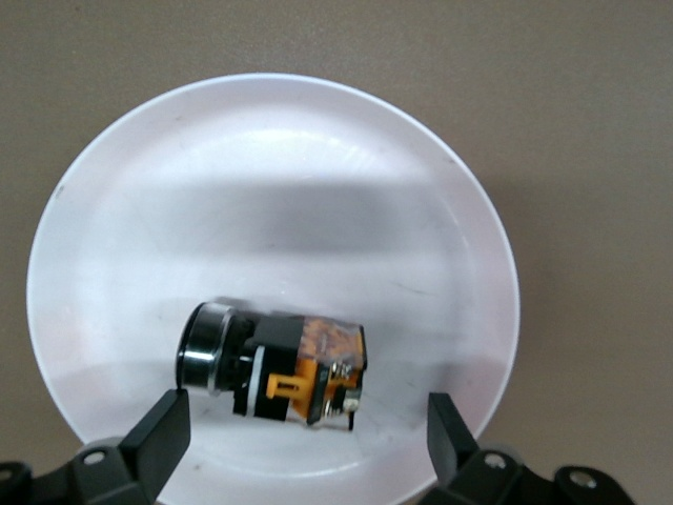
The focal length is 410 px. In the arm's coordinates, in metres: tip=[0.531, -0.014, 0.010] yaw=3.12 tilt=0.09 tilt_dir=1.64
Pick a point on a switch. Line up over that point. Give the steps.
Switch: at (284, 364)
Spot straight below the gripper: (312, 402)
Offset right in the image ≈ -0.008 m
Offset up in the image ≈ 0.027 m
Image right, in the arm's axes = (cos(yaw), sin(yaw)) = (cos(3.12), sin(3.12)) = (-1.000, 0.022)
Image up, in the arm's axes = (-sin(yaw), cos(yaw)) = (-0.022, -1.000)
Move = offset right · image right + offset up · image up = -0.008 · (-1.000, 0.022) + 0.027 · (-0.022, -1.000) = (0.007, -0.027) m
New position = tip + move = (0.531, -0.014) + (0.007, -0.027) = (0.538, -0.041) m
Distance to move = √(0.007² + (-0.027)²) = 0.028 m
Lined up already (within 0.02 m)? 0.028 ≥ 0.02, so no
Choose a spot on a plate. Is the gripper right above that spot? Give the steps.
Plate: at (273, 211)
Spot straight below the gripper: (312, 402)
Offset right in the image ≈ -0.014 m
Offset up in the image ≈ 0.076 m
Image right, in the arm's axes = (cos(yaw), sin(yaw)) = (cos(3.12), sin(3.12)) = (-1.000, 0.022)
Image up, in the arm's axes = (-sin(yaw), cos(yaw)) = (-0.022, -1.000)
Move = offset right · image right + offset up · image up = -0.014 · (-1.000, 0.022) + 0.076 · (-0.022, -1.000) = (0.012, -0.076) m
New position = tip + move = (0.531, -0.014) + (0.012, -0.076) = (0.543, -0.090) m
Distance to move = √(0.012² + (-0.076)²) = 0.077 m
Lined up (within 0.02 m)? 0.077 ≥ 0.02, so no
